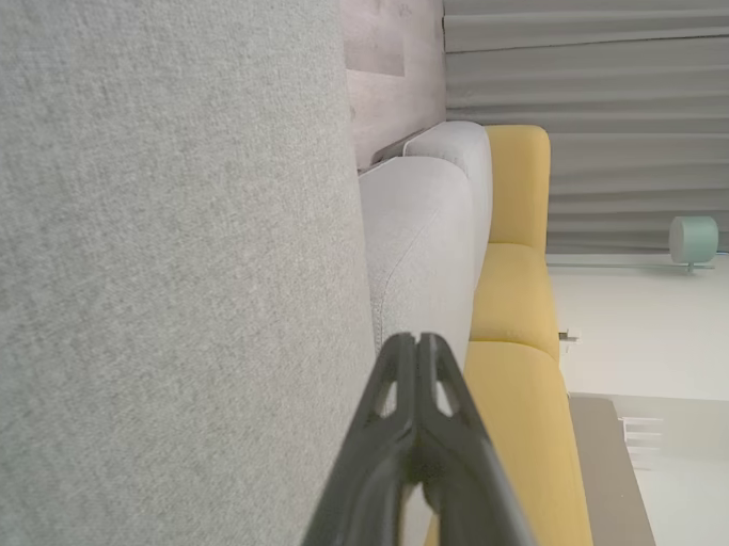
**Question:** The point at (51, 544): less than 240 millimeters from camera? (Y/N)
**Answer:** Y

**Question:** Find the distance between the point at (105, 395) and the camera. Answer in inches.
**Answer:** 5.6 inches

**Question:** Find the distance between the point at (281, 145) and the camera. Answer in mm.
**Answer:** 243 millimeters

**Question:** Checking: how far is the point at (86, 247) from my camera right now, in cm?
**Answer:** 13.8 centimeters

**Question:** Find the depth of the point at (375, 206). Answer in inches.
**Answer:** 36.5 inches

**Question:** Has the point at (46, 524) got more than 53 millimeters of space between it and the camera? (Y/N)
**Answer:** Y

